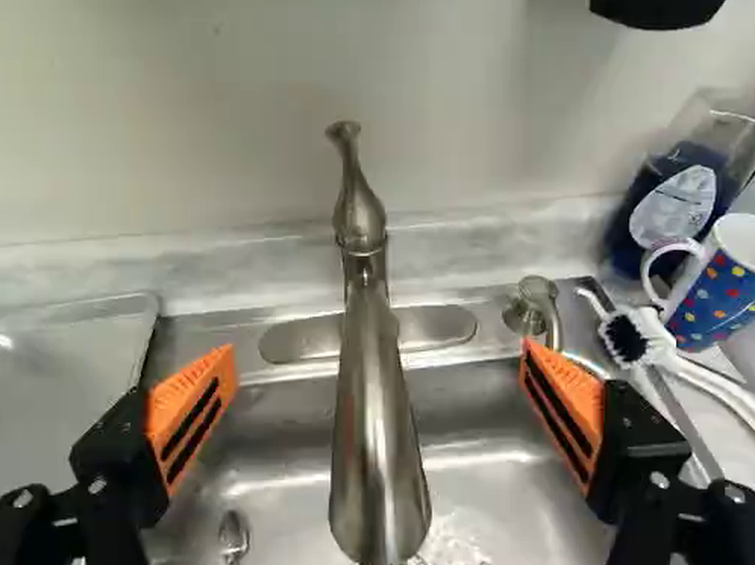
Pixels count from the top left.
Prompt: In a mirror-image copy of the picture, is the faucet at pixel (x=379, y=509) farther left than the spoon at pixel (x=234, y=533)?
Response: Yes

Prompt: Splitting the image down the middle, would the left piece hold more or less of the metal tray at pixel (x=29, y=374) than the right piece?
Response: More

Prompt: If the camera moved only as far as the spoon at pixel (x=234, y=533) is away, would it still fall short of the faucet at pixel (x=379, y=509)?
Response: No

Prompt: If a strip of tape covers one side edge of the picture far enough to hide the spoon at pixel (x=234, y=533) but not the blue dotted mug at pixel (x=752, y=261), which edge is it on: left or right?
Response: Left

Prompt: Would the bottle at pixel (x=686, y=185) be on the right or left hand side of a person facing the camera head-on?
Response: Left

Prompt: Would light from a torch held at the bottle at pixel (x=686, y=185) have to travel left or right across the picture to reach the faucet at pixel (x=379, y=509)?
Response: Left

